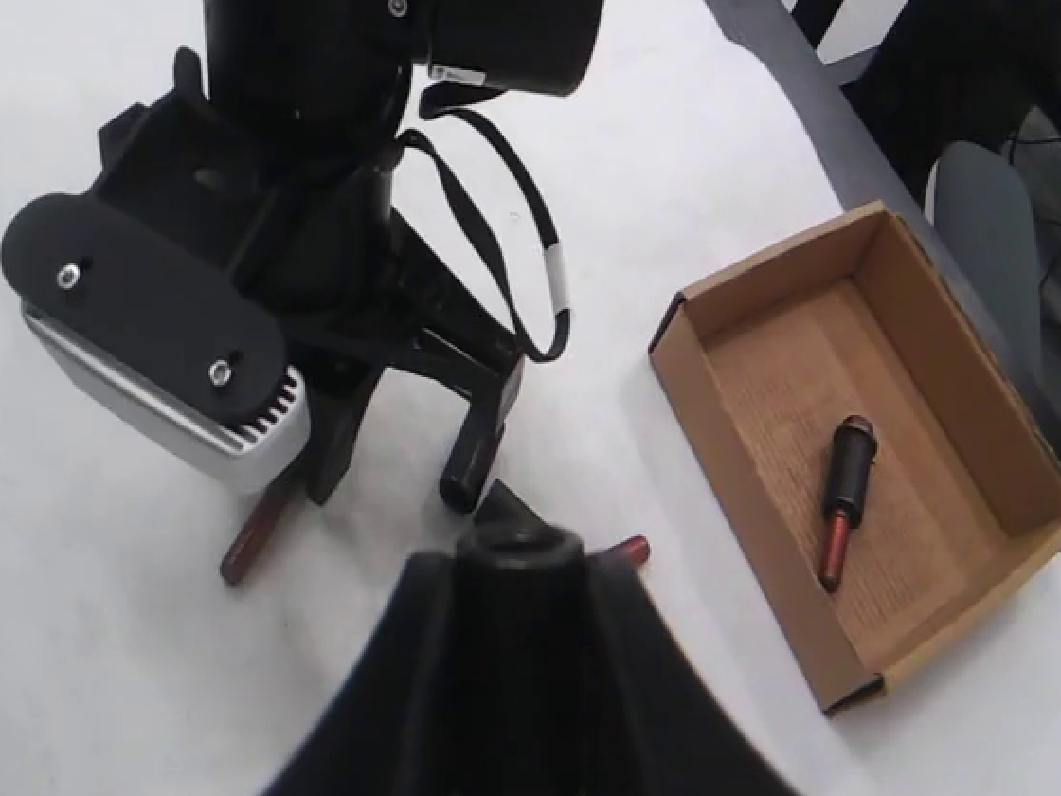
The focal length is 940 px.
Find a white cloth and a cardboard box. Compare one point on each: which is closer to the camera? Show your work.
White cloth: pixel (103, 690), depth: about 28.0 cm
Cardboard box: pixel (834, 325), depth: about 43.9 cm
Comparison: 28.0 < 43.9
Answer: white cloth
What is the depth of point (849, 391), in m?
0.420
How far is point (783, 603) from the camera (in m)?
0.353
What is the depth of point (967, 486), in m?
0.413
